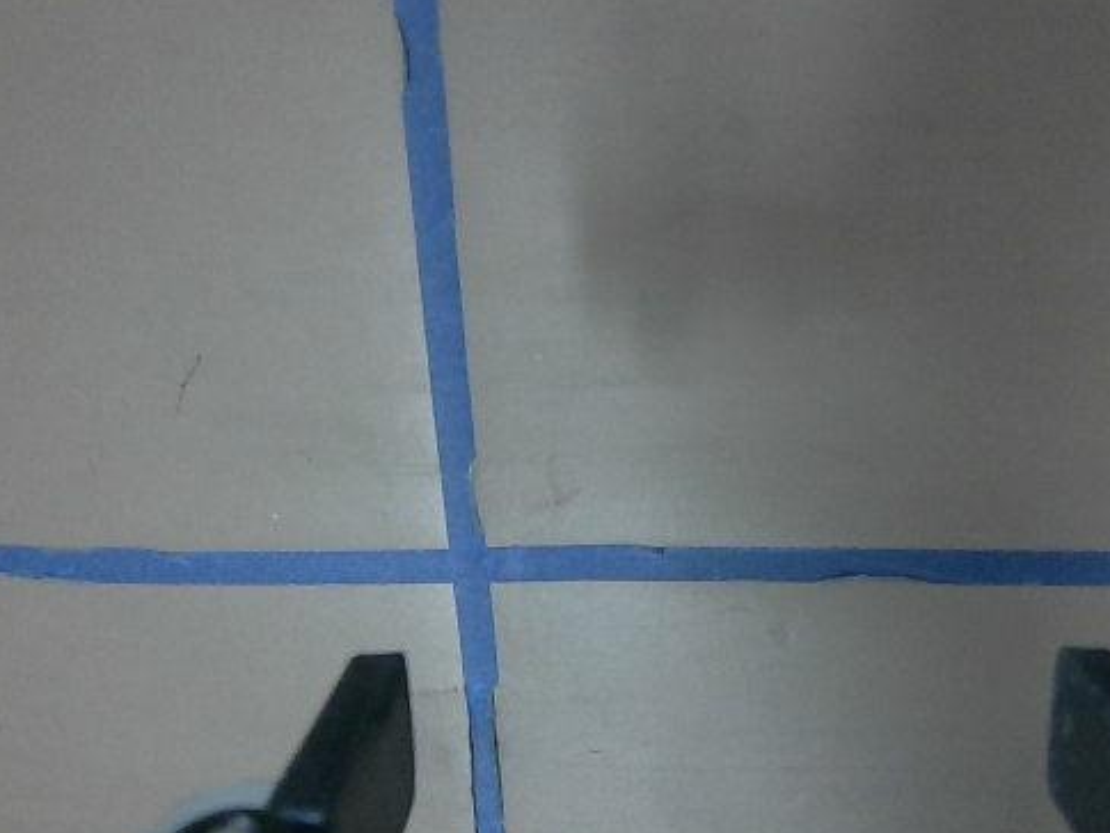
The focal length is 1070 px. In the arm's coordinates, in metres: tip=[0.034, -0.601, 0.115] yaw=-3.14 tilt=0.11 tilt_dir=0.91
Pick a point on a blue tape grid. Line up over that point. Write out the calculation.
Blue tape grid: pixel (468, 564)
Spot straight below the gripper: (738, 439)
Offset right in the image: about -0.072 m
Offset up in the image: about -0.036 m
Image right, in the arm's axes = (cos(yaw), sin(yaw)) = (cos(-3.14), sin(-3.14)) = (-1.000, -0.002)
Image up, in the arm's axes = (-sin(yaw), cos(yaw)) = (0.002, -1.000)
Move = offset right * image right + offset up * image up = -0.072 * (-1.000, -0.002) + (-0.036) * (0.002, -1.000) = (0.072, 0.036) m
Goal = tip + move = (0.034, -0.601) + (0.072, 0.036) = (0.106, -0.565) m
Distance to move = sqrt(0.072^2 + 0.036^2) = 0.080 m
Lined up already (within 0.02 m)? 0.080 >= 0.02, so no
